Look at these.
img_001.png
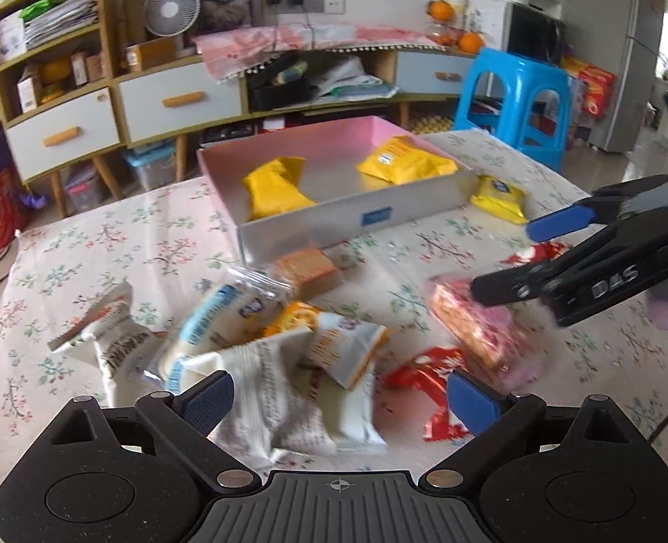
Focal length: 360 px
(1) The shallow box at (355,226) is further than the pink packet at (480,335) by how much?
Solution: Roughly 11.1 cm
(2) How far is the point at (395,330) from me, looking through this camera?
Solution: Roughly 25.2 cm
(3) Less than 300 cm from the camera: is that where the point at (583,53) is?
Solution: Yes
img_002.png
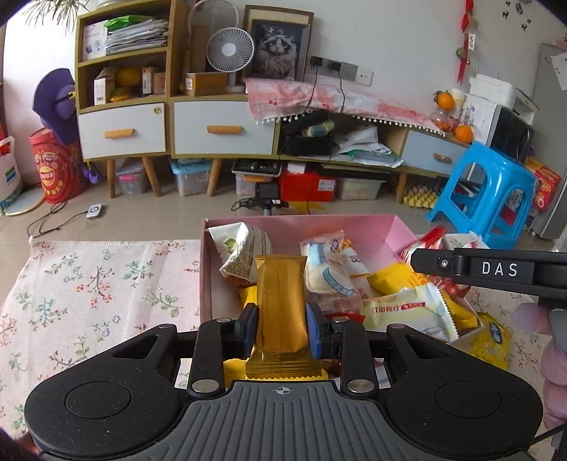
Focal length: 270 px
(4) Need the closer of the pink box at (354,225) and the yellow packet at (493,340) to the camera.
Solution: The yellow packet
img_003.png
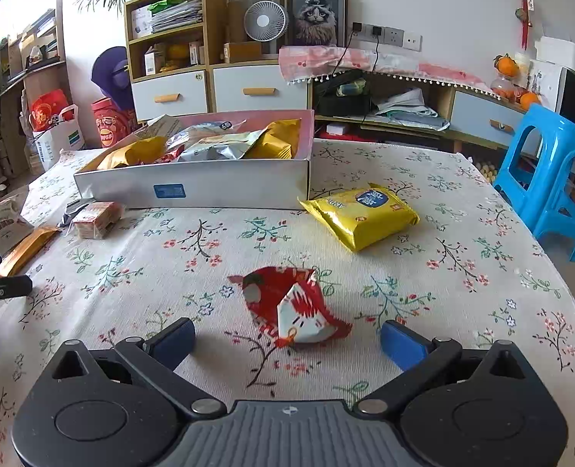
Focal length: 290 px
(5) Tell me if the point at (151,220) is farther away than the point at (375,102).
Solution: No
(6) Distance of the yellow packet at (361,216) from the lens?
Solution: Roughly 20.2 cm
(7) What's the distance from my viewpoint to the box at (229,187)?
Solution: Roughly 23.7 cm
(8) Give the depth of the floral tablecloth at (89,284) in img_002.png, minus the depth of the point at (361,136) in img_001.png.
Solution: -24.7 cm
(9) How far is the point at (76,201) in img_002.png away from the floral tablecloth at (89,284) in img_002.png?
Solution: Roughly 98.7 cm
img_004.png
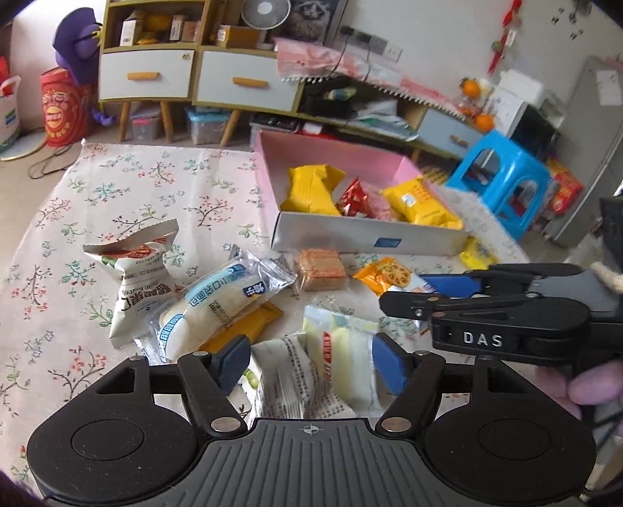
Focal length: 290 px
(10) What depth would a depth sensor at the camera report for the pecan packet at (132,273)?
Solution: Roughly 16.4 cm
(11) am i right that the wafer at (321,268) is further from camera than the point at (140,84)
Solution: No
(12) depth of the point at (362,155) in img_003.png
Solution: Roughly 36.0 cm
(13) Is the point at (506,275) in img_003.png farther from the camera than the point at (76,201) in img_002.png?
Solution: No
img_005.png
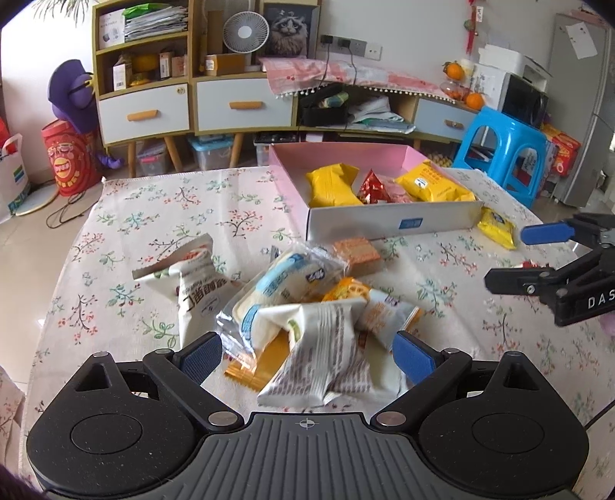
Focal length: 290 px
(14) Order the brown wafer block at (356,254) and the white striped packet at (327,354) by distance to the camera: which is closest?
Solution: The white striped packet
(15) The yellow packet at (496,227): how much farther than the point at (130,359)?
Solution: Roughly 15.1 cm
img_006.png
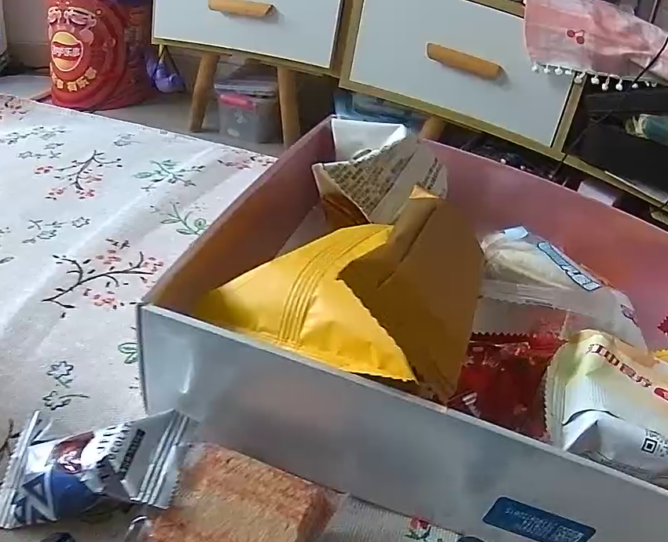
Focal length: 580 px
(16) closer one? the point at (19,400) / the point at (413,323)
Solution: The point at (413,323)
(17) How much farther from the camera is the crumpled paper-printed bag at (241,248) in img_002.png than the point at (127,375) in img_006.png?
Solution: 4.2 cm
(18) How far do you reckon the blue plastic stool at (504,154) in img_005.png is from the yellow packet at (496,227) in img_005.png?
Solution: Roughly 86.2 cm
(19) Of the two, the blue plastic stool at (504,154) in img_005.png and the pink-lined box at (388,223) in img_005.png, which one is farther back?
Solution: The blue plastic stool
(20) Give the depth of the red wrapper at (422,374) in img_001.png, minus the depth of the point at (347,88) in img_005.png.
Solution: -81.4 cm
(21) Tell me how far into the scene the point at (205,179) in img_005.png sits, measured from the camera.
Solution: Roughly 39.8 cm
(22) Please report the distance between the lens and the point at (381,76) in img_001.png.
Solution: Roughly 117.4 cm
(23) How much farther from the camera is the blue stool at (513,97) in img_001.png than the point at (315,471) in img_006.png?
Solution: 79.3 cm
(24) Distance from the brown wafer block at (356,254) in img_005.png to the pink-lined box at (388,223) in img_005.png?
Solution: Roughly 6.7 cm
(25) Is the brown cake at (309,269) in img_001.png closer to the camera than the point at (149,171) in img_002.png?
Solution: Yes
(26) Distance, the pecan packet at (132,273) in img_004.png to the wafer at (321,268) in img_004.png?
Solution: Roughly 15.6 cm
